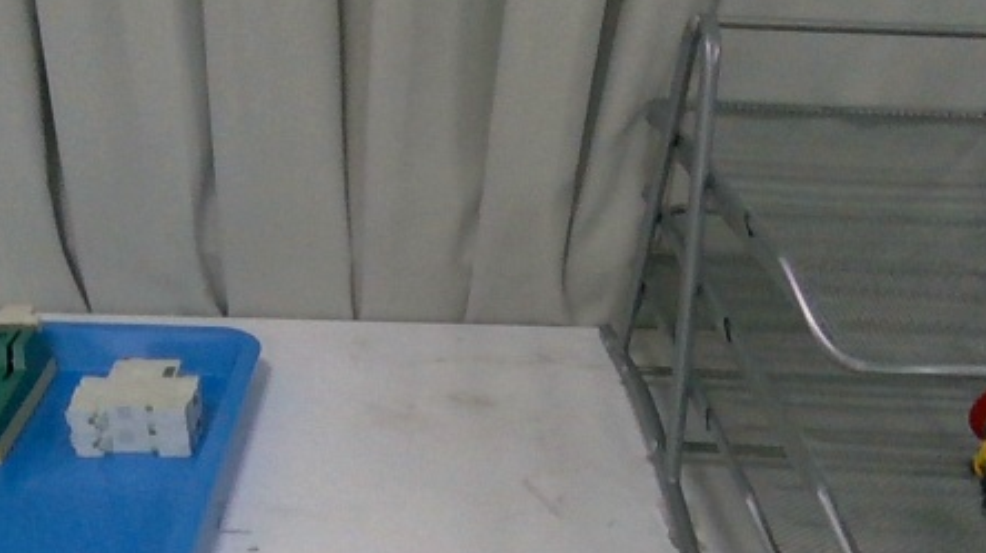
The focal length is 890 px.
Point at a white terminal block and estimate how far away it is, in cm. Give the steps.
Pixel: (143, 407)
Edge pixels: (69, 408), (200, 408)
Span in the image = 200 − 69 = 131 px
Real span ≈ 8.0 cm
Distance from the camera = focal length × real span ÷ span in the image = 890 × 8.0 ÷ 131 = 54.4 cm
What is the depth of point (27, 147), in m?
0.663
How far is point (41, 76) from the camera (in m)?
0.640
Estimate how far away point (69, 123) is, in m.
0.650
